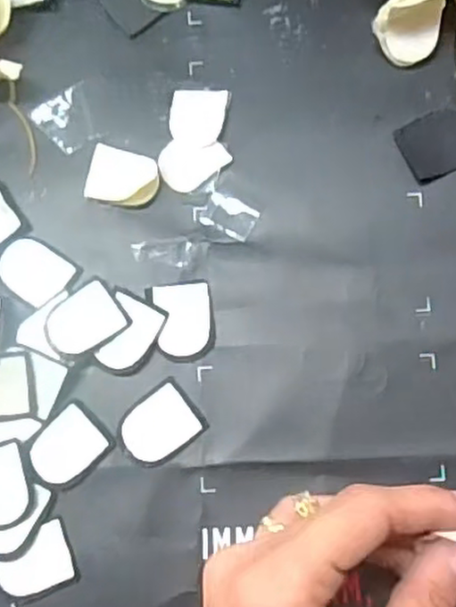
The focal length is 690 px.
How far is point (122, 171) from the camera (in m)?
0.30
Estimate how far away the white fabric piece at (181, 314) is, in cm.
29.8
